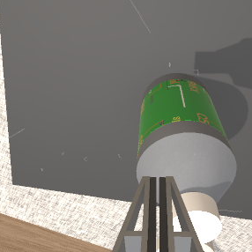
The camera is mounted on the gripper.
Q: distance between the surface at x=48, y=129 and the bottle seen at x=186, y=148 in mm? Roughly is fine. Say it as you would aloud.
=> one hundred eighty-two millimetres
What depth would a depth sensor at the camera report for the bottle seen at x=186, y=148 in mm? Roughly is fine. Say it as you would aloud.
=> one hundred sixty millimetres
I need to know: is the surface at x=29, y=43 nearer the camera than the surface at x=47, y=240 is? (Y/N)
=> Y
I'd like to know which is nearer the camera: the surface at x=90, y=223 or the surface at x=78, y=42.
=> the surface at x=78, y=42
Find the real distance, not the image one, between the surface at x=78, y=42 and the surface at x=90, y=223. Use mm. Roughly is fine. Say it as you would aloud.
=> two hundred fifty-eight millimetres
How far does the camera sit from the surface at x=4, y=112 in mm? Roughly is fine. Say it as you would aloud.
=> two hundred ninety-one millimetres
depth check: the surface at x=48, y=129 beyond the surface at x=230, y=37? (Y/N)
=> Y
